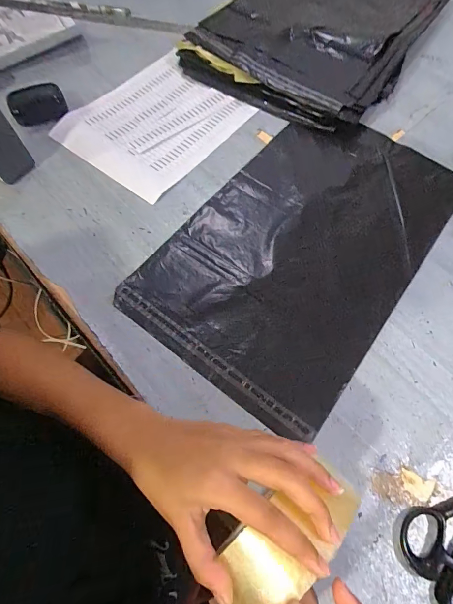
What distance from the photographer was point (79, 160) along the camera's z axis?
516mm

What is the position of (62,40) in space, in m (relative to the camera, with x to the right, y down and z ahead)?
(-0.290, -0.465, 0.639)

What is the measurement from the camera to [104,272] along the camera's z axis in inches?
16.99

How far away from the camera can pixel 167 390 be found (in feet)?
1.196

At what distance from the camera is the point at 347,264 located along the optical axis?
419 mm

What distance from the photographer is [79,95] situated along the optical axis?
0.622 meters

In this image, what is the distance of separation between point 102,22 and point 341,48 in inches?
18.25

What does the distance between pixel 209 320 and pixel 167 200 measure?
188mm

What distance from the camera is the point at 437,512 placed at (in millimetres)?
305

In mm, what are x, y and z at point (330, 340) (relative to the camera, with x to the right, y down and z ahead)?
(119, 44, 385)

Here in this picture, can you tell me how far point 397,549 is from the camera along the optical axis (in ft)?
0.976

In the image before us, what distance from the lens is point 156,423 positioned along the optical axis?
26.3 cm

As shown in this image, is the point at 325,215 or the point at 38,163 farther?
the point at 38,163

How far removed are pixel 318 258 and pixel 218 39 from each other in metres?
0.437

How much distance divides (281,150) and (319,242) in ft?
0.580

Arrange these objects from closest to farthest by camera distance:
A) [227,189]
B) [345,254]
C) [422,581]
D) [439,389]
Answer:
[422,581], [439,389], [345,254], [227,189]

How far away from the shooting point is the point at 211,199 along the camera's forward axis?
1.568ft

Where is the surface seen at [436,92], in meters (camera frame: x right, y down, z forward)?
(0.352, -0.349, 0.561)

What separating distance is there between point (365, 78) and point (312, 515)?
598 mm

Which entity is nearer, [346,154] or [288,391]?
[288,391]

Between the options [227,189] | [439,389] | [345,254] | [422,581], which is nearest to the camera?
[422,581]

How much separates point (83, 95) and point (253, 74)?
0.987ft

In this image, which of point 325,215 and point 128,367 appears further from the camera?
point 325,215
